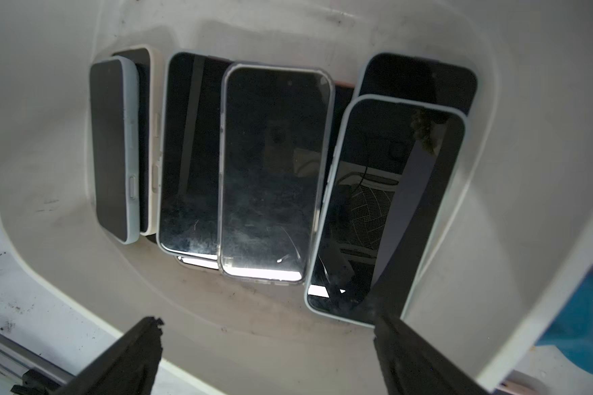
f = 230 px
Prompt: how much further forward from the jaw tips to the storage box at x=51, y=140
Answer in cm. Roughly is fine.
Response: around 14 cm

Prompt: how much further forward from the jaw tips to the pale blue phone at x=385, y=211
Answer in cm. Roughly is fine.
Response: around 8 cm

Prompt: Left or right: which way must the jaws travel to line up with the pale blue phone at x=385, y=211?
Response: right

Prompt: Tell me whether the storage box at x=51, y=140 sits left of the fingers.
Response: yes

